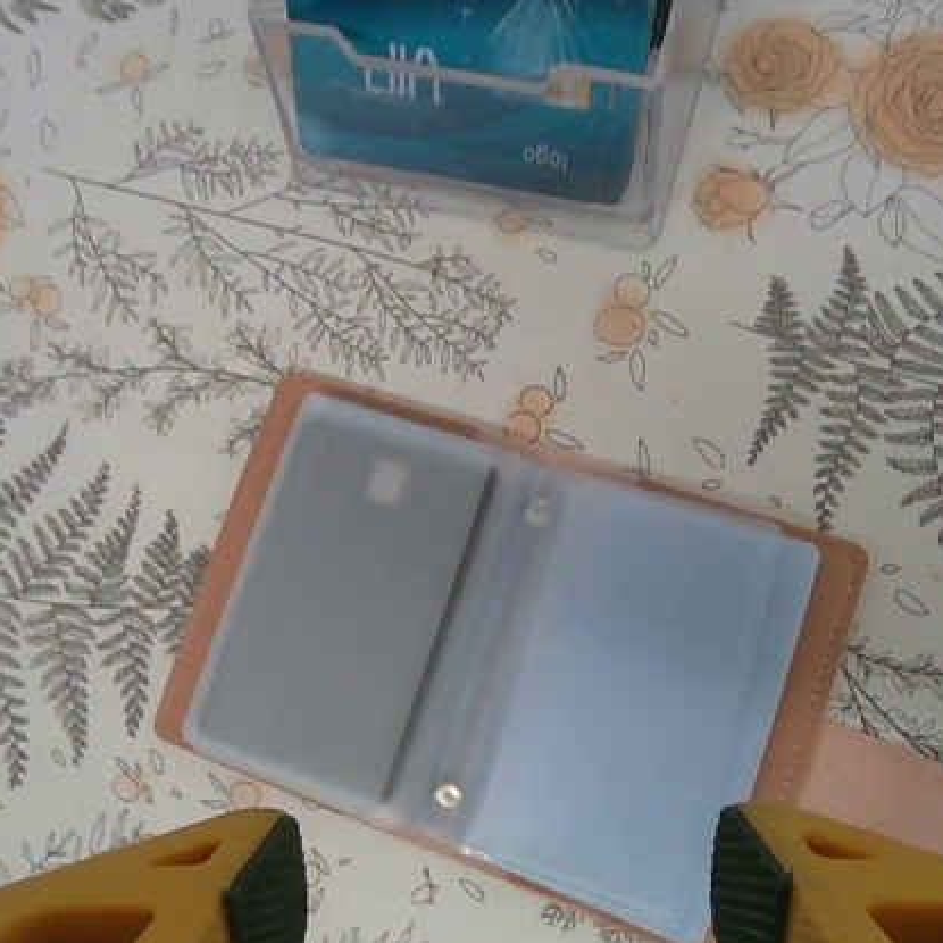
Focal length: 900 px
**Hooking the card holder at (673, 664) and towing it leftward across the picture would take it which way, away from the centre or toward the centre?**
toward the centre

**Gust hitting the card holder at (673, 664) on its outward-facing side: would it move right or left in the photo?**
left

